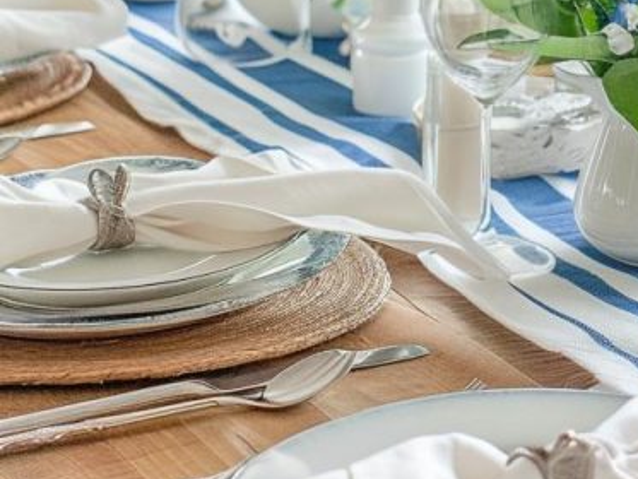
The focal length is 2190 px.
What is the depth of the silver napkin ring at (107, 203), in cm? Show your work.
Edge pixels: (105, 166), (114, 251)
Physical span ≈ 5.1 cm
Span in the image = √((114 − 105)² + (251 − 166)²) = 85 px
Distance = focal length × physical span ÷ span in the image = 2190 × 5.1 ÷ 85 = 131.4 cm
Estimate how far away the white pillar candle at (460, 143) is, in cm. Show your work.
Edge pixels: (431, 55), (477, 232)
Physical span ≈ 11.9 cm
Span in the image = √((477 − 431)² + (232 − 55)²) = 183 px
Distance = focal length × physical span ÷ span in the image = 2190 × 11.9 ÷ 183 = 142.4 cm
